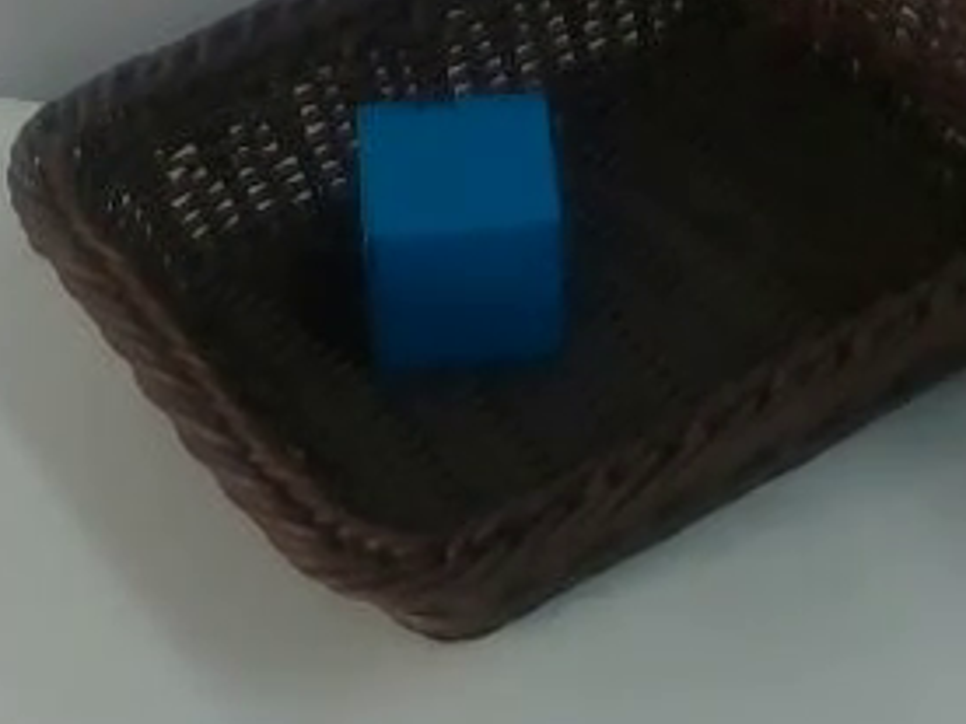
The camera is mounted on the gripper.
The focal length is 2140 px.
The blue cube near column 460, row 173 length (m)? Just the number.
0.067
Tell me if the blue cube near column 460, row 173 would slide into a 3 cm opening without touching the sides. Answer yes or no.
no
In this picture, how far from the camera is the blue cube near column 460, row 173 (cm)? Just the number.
54.3
